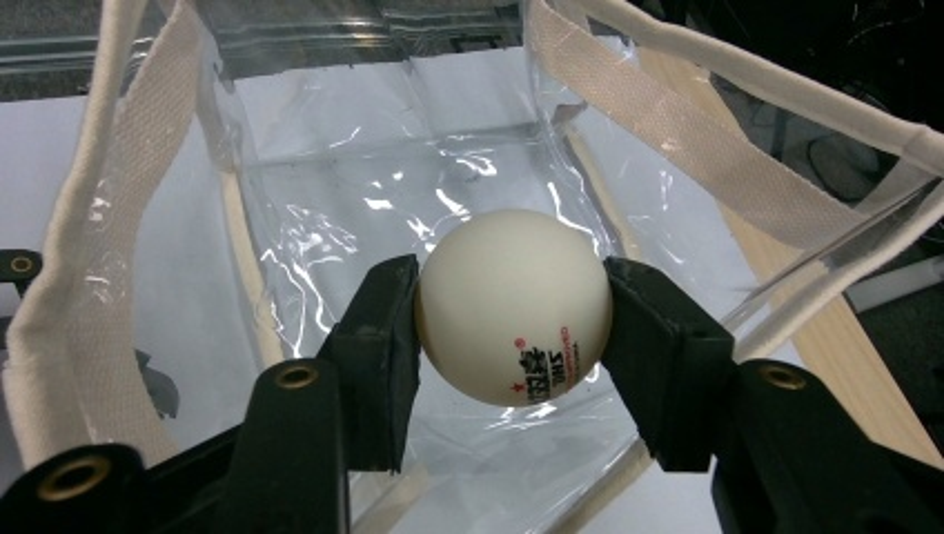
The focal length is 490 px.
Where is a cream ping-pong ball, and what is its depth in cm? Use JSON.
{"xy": [513, 294], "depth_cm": 8.1}
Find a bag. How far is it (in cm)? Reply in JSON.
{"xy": [306, 139], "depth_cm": 31.9}
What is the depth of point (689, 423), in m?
0.073
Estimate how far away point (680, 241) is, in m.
0.358
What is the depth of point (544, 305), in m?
0.080
